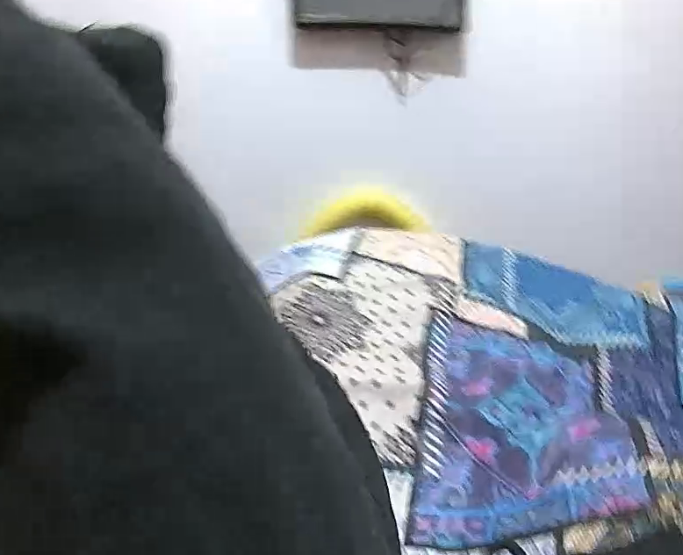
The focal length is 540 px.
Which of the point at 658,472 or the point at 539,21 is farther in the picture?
the point at 539,21

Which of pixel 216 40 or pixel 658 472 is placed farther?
pixel 216 40

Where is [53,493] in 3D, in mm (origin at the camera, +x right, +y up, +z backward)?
(-26, -19, -41)

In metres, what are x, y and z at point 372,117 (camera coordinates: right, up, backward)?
(0.081, 0.397, -1.289)

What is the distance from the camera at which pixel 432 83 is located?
1.25 meters

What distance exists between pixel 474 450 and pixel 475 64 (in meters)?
1.07

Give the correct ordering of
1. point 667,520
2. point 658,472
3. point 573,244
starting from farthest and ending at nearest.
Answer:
point 573,244, point 658,472, point 667,520

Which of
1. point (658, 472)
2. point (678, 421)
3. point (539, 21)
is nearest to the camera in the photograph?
point (658, 472)

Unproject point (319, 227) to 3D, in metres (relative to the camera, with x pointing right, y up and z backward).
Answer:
(-0.054, 0.131, -1.391)

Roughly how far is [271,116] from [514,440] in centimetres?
107.5

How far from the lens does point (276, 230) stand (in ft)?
4.59

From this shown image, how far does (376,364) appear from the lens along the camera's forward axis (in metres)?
0.48

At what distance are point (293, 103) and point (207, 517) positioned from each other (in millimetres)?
1322

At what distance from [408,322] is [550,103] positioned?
3.220ft

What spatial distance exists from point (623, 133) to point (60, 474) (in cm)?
149.9

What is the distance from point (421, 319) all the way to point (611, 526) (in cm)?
28.9

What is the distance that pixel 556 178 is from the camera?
51.72 inches

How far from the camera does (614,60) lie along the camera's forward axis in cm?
119.1

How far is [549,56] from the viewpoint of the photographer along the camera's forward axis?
1207 mm

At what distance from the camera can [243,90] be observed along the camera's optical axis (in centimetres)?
127.2

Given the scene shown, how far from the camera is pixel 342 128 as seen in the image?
1301mm

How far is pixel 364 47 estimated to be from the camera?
1229 millimetres

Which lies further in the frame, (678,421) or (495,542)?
(678,421)
